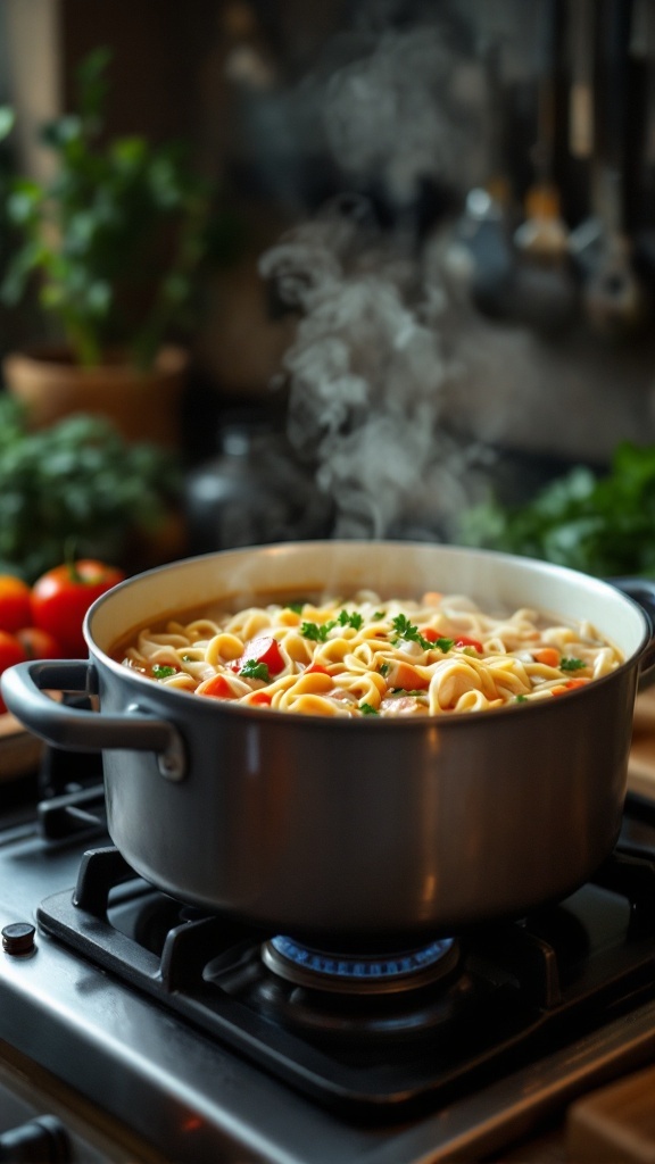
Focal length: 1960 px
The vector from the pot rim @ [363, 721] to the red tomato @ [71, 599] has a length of 53.4 centimetres.
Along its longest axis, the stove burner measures 8.2 centimetres.
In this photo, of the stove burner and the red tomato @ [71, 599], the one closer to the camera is the stove burner.
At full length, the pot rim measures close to 23.4 centimetres.
